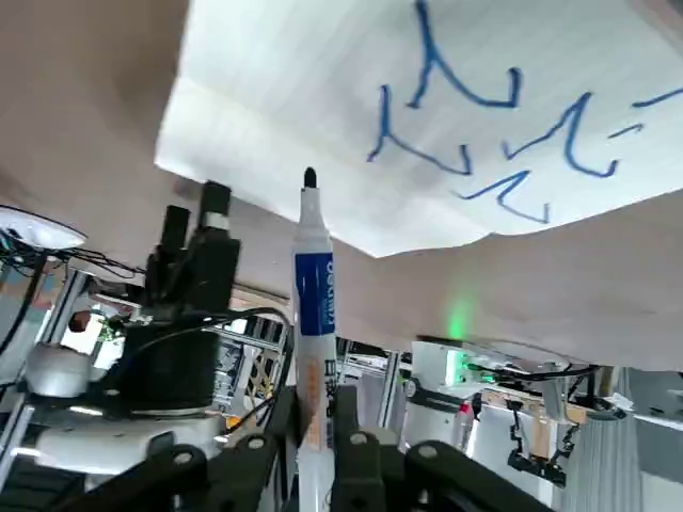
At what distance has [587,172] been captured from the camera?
189 millimetres

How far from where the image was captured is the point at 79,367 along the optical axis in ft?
0.819

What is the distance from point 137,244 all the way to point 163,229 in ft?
1.193

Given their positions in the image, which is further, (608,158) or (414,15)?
(608,158)

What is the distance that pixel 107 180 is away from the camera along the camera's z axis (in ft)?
1.286

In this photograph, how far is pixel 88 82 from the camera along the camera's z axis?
23.1cm

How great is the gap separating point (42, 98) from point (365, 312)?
2.017 ft

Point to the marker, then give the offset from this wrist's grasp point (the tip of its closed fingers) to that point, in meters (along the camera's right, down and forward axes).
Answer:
[312, 288], offset (-0.001, -0.045, -0.022)

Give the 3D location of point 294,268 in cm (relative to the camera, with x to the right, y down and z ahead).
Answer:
(-1.6, 0.3, 13.7)

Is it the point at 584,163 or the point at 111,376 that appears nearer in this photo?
the point at 584,163

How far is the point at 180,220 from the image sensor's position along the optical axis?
1.248 ft

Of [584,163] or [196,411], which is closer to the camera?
[584,163]

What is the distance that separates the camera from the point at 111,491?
90 mm

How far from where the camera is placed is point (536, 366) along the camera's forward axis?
3.036 ft

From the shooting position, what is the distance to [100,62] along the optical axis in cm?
20.9

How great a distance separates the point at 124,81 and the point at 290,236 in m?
0.227

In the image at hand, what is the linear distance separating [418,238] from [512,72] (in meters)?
0.179

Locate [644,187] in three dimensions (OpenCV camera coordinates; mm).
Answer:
(140, -33, 190)
